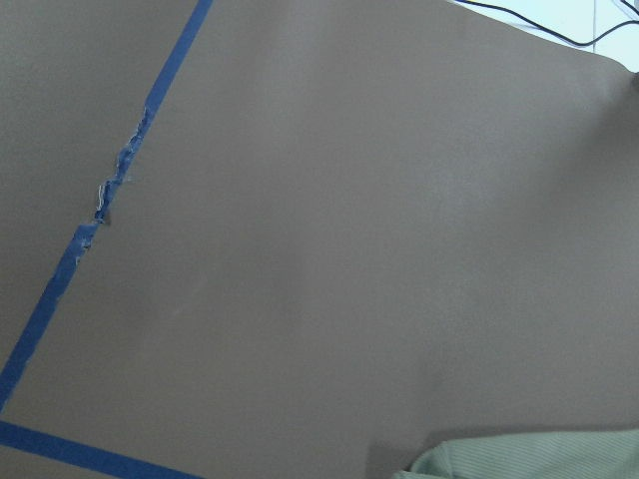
Question: Ranking the spot at pixel (x=214, y=426) and the spot at pixel (x=109, y=175) by distance from the camera, which comes out farther? Reply in plain English.
Answer: The spot at pixel (x=109, y=175), I'd say.

Question: Ranking the spot at pixel (x=494, y=316) and the spot at pixel (x=603, y=118) by distance from the camera, which comes out farther? Reply in plain English.
Answer: The spot at pixel (x=603, y=118), I'd say.

Question: Ranking the spot at pixel (x=162, y=259) and the spot at pixel (x=120, y=31) by distance from the camera, which comes out farther? Reply in plain English.
Answer: The spot at pixel (x=120, y=31), I'd say.

Question: How far from the camera would you say the spot at pixel (x=430, y=297) is? Reply in plain English.
Answer: 29.7cm, roughly.

Question: how far the spot at pixel (x=494, y=316) from the spot at pixel (x=109, y=175)
Reply in plain English.
Answer: I'd say 25.8cm.

